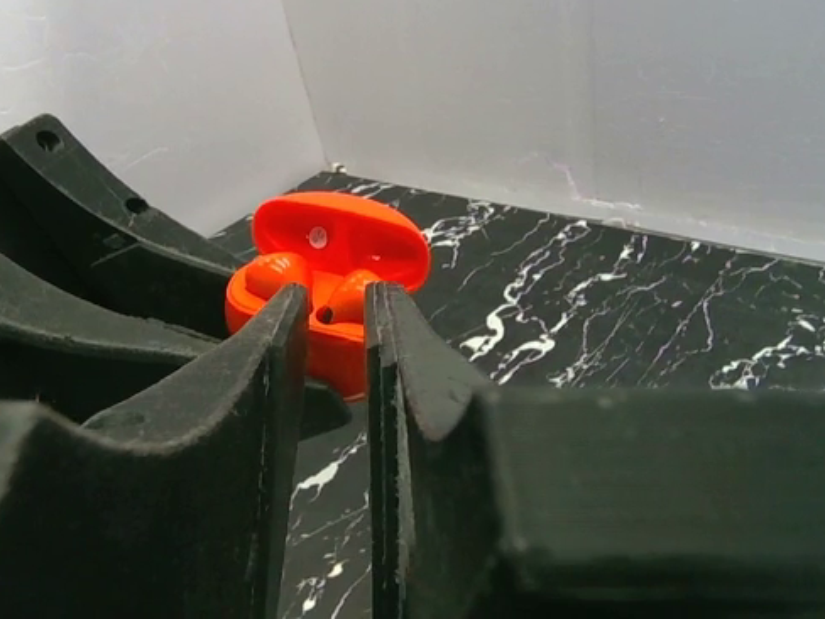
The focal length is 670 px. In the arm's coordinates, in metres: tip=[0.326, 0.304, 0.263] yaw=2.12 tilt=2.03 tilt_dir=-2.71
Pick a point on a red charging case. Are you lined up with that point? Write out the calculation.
Red charging case: at (320, 239)
Going straight down, the gripper lands at: (349, 346)
Offset right in the image ≈ -0.003 m
Offset up in the image ≈ 0.023 m
Image right, in the arm's axes = (cos(yaw), sin(yaw)) = (cos(2.12), sin(2.12)) = (-0.522, 0.853)
Image up, in the arm's axes = (-sin(yaw), cos(yaw)) = (-0.853, -0.522)
Move = offset right × image right + offset up × image up = -0.003 × (-0.522, 0.853) + 0.023 × (-0.853, -0.522) = (-0.018, -0.015) m
Goal = tip + move = (0.326, 0.304) + (-0.018, -0.015) = (0.308, 0.289) m
Length of the move = √((-0.018)² + (-0.015)²) = 0.023 m
Lined up (within 0.02 m)? 0.023 ≥ 0.02, so no
